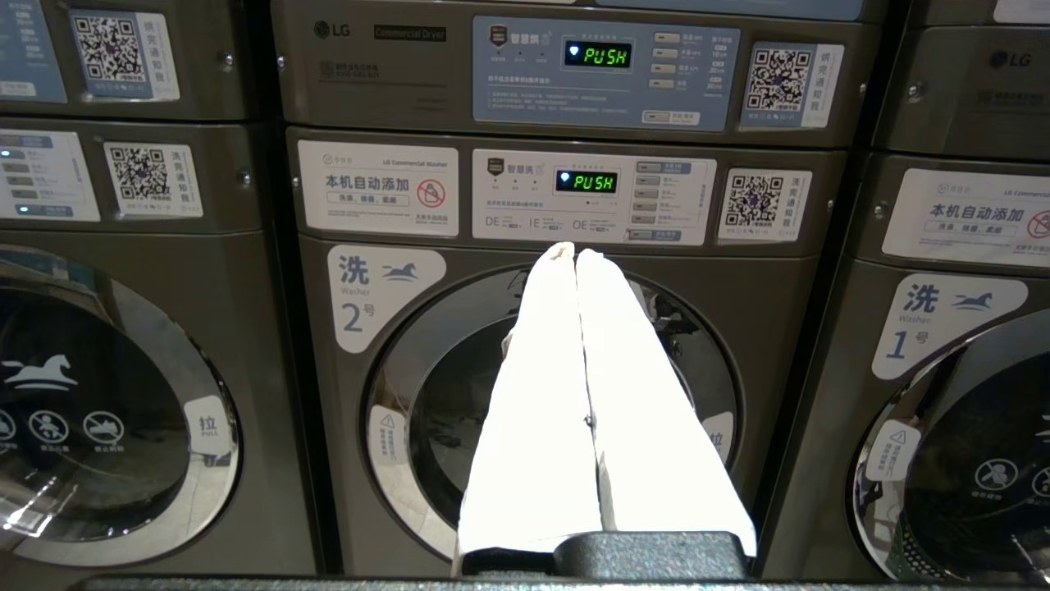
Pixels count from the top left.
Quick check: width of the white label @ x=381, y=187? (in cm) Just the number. 10.4
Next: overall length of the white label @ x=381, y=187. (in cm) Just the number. 18.5
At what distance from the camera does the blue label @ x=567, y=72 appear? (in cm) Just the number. 57.6
